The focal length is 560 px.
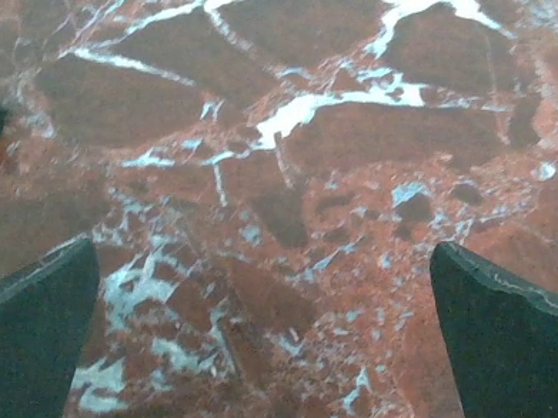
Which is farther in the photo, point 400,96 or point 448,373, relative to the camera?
point 400,96

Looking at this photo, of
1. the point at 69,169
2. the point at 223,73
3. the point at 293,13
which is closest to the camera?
the point at 69,169

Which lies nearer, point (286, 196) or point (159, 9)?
point (286, 196)

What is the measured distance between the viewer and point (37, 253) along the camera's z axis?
0.670 feet

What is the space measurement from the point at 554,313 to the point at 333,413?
114 millimetres

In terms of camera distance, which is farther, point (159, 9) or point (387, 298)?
point (159, 9)

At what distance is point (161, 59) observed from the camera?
0.836ft

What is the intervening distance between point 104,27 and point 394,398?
0.205 metres

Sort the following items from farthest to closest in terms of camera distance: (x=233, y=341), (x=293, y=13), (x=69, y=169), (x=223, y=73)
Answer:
(x=293, y=13) → (x=223, y=73) → (x=69, y=169) → (x=233, y=341)

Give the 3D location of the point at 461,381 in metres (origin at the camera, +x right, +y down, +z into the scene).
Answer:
(0.042, 0.040, 0.132)

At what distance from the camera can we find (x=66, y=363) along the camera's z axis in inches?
5.11

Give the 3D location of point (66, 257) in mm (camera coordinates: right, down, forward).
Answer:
(-50, 11, 130)

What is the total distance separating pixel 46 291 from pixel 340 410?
0.382ft

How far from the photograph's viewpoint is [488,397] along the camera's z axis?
4.57 inches

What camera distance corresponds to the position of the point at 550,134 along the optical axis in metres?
0.269

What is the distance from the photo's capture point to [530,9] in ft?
1.018

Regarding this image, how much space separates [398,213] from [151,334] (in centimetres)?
11.1

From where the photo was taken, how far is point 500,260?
0.232 metres

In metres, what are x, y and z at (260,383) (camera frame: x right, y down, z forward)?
(-0.007, 0.060, 0.195)

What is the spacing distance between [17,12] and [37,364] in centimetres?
20.3

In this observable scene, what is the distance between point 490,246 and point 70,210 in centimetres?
17.0

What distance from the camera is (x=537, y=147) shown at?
0.263 m

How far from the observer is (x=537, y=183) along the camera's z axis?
0.253 m
